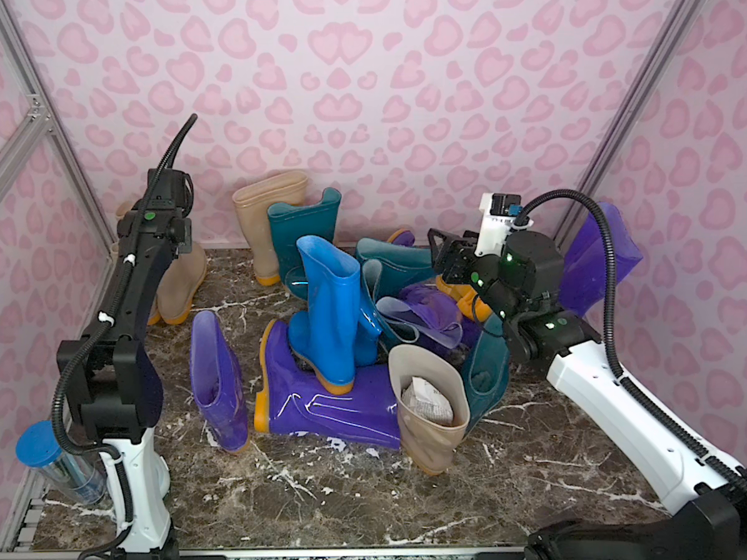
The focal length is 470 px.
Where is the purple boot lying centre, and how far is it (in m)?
(290, 400), 0.877 m
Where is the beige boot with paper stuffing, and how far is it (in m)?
(431, 385), 0.748 m
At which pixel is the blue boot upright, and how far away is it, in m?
(335, 334), 0.810 m
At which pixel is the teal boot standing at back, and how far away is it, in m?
(289, 222), 0.942 m
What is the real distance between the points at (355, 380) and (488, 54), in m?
0.678
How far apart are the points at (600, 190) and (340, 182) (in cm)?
60.7
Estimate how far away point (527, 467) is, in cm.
86.6
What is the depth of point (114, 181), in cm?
112.1
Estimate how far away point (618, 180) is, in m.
1.043
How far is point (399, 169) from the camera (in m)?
1.103
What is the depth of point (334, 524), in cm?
80.7
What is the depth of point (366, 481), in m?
0.853
